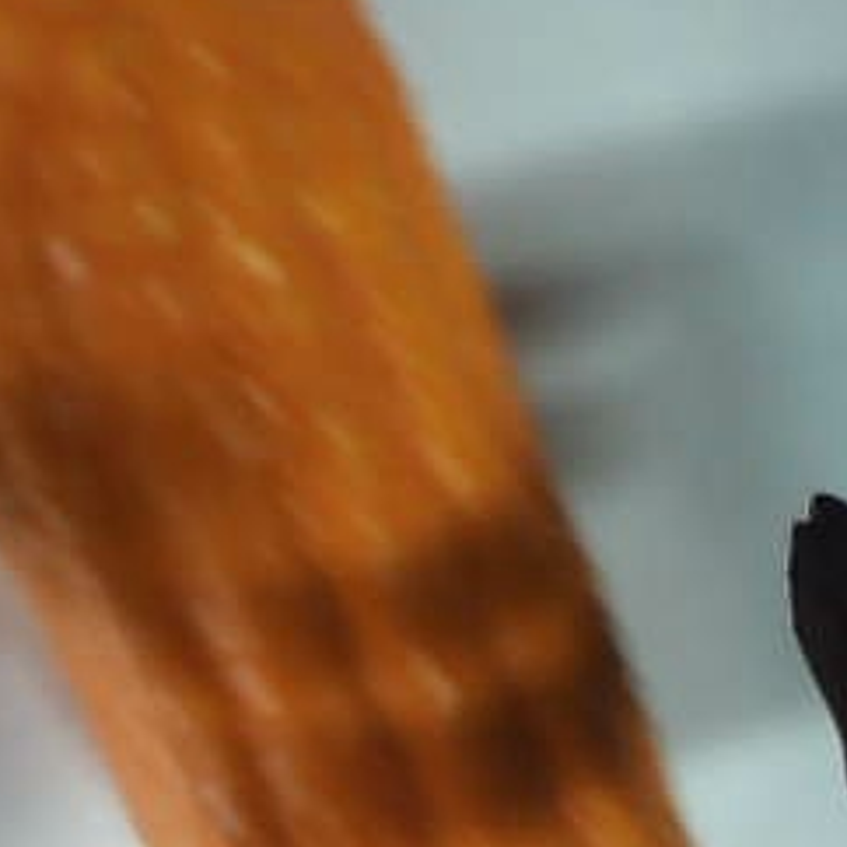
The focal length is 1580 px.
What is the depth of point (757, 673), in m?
0.183
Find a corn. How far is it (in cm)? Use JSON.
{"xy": [239, 551], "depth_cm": 12.4}
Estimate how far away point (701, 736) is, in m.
0.181
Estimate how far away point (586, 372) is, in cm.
18.2
